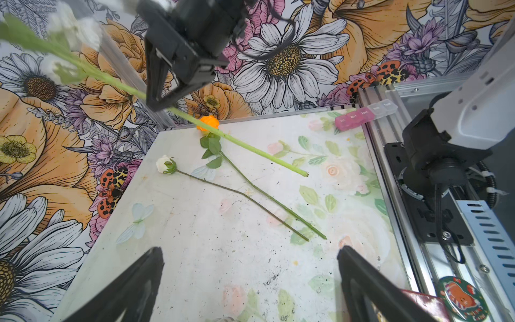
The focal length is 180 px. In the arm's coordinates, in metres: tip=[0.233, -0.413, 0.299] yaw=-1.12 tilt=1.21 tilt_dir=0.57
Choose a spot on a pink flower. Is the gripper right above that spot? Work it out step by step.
Pink flower: pixel (274, 148)
Spot straight below the gripper: (301, 306)
Error right in the picture ≈ -0.010 m
Error up in the picture ≈ 0.330 m
Picture right, in the arm's axes = (cos(yaw), sin(yaw)) = (cos(-1.12), sin(-1.12)) = (0.436, -0.900)
Picture up, in the arm's axes = (-sin(yaw), cos(yaw)) = (0.900, 0.436)
Move = error right × picture right + error up × picture up = -0.010 × (0.436, -0.900) + 0.330 × (0.900, 0.436) = (0.293, 0.153) m
Goal = tip + move = (0.233, -0.413) + (0.293, 0.153) = (0.526, -0.260) m
Distance to move = √(0.293² + 0.153²) = 0.331 m
Lined up (within 0.02 m)? 0.331 ≥ 0.02, so no
